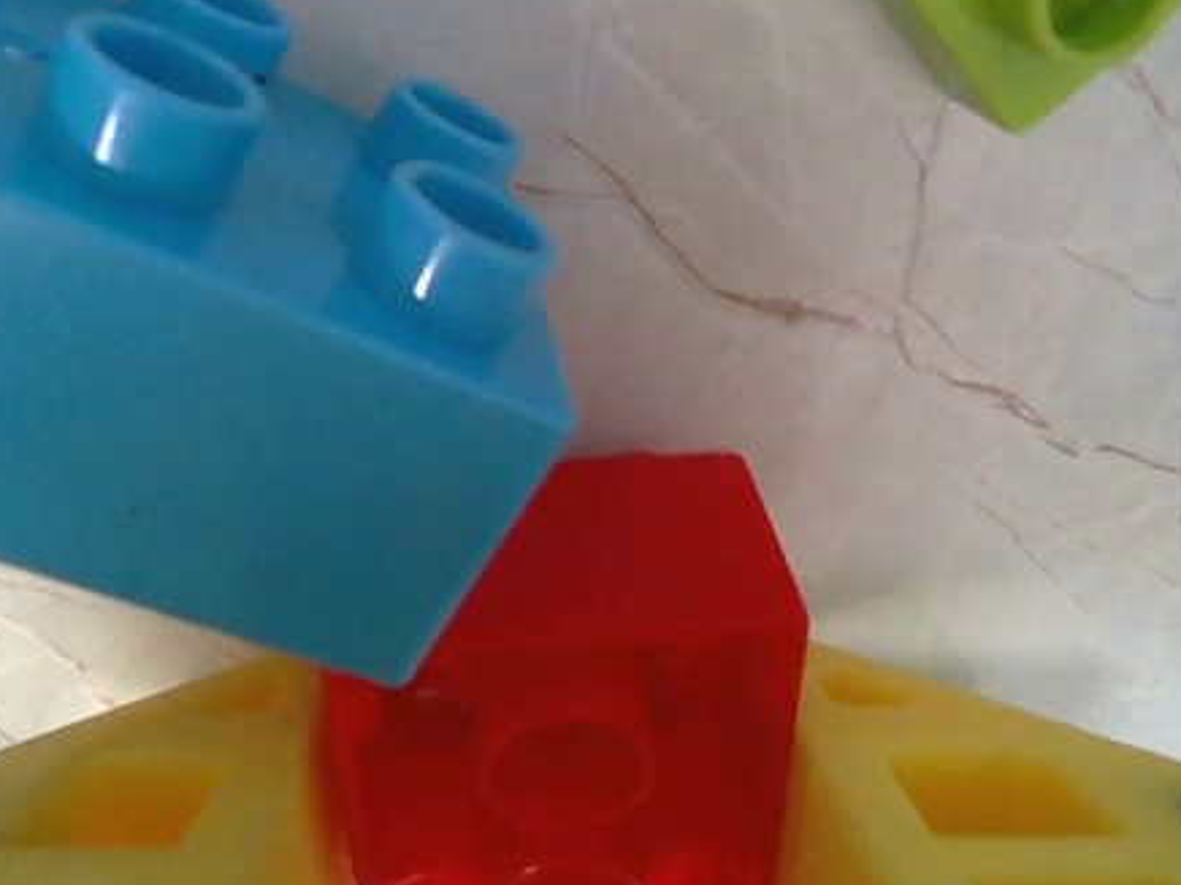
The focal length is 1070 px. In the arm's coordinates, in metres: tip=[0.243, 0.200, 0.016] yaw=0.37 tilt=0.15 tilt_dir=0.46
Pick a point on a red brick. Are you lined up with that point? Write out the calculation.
Red brick: at (589, 645)
Where the gripper would land: (551, 694)
Gap right in the image ≈ 0.000 m
Gap up in the image ≈ 0.022 m
Image right, in the arm's axes = (cos(yaw), sin(yaw)) = (cos(0.37), sin(0.37)) = (0.932, 0.362)
Image up, in the arm's axes = (-sin(yaw), cos(yaw)) = (-0.362, 0.932)
Move = gap right × image right + gap up × image up = 0.000 × (0.932, 0.362) + 0.022 × (-0.362, 0.932) = (-0.008, 0.021) m
Target = tip + move = (0.243, 0.200) + (-0.008, 0.021) = (0.235, 0.221) m
Length of the move = √((-0.008)² + 0.021²) = 0.022 m
Lined up (within 0.02 m)? 0.022 ≥ 0.02, so no
